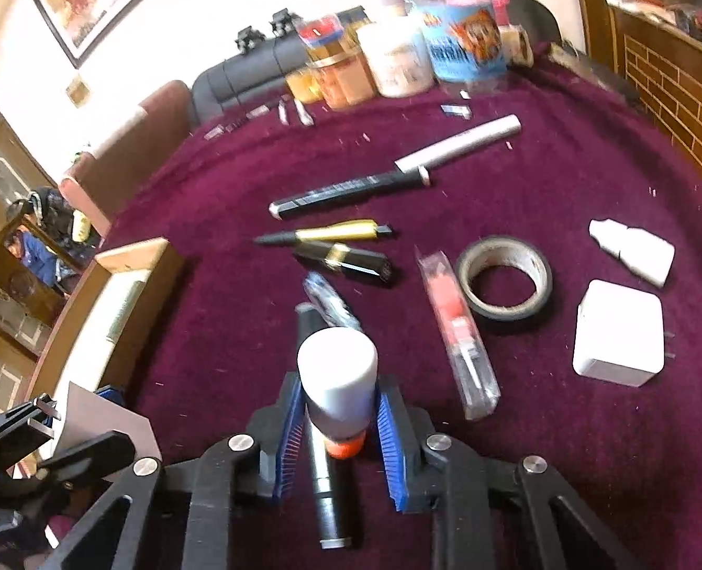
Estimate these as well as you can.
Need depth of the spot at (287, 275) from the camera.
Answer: The camera is 9.8 inches from the spot at (287, 275).
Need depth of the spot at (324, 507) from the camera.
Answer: The camera is 5.0 inches from the spot at (324, 507).
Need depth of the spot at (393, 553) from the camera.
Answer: The camera is 4.4 inches from the spot at (393, 553).
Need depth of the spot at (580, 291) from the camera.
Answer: The camera is 6.3 inches from the spot at (580, 291).
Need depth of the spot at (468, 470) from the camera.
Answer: The camera is 2.5 inches from the spot at (468, 470).
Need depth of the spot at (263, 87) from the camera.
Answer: The camera is 51.5 inches from the spot at (263, 87).
